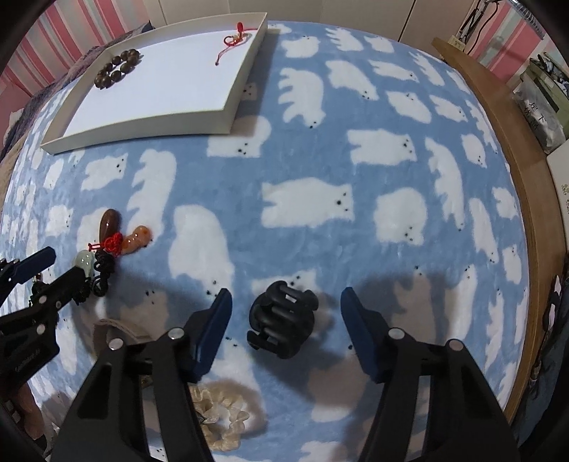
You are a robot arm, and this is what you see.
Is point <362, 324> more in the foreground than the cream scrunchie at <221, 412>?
yes
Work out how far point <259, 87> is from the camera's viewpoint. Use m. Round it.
~0.20 m
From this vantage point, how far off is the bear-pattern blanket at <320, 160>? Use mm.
~183 mm
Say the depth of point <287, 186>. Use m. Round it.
~0.18 m
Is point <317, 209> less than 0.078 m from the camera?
no
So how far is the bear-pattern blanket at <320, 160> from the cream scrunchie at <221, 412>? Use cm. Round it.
~24 cm
